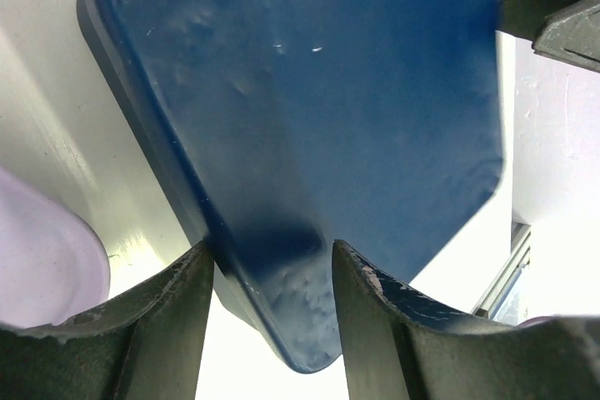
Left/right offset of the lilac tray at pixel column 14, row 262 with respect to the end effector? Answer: 9.4 cm to the left.
